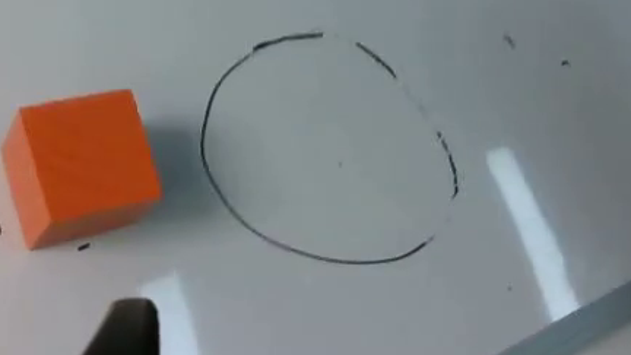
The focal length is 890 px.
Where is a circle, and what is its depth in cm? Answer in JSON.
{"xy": [324, 161], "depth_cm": 45.7}
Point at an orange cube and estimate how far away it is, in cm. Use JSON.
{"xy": [82, 173], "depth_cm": 35.0}
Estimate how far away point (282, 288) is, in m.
0.42
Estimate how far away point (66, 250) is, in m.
0.39
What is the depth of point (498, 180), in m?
0.50
